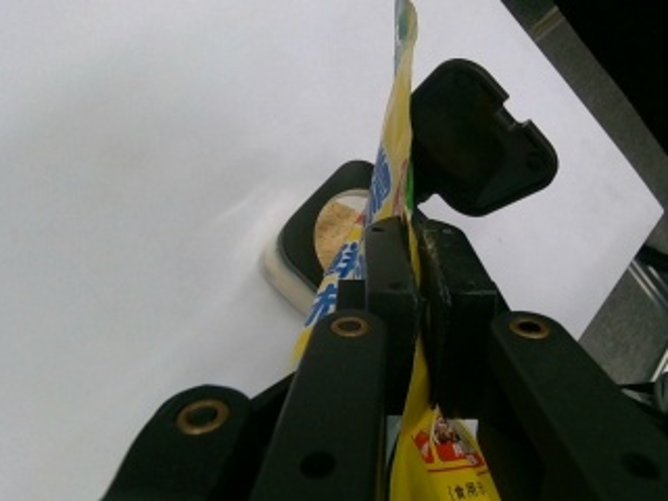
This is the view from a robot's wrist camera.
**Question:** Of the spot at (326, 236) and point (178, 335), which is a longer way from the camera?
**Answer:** point (178, 335)

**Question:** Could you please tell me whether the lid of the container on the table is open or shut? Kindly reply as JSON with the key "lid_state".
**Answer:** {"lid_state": "open"}

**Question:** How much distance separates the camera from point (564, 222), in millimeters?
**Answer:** 392

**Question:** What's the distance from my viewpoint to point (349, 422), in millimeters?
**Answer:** 55

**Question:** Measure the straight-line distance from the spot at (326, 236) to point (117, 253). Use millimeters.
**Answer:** 133

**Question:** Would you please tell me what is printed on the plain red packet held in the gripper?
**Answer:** The packet in the gripper is actually mostly yellow, with blue and red printing on it.

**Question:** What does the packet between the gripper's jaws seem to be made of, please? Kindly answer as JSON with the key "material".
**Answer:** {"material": "thin flexible plastic"}

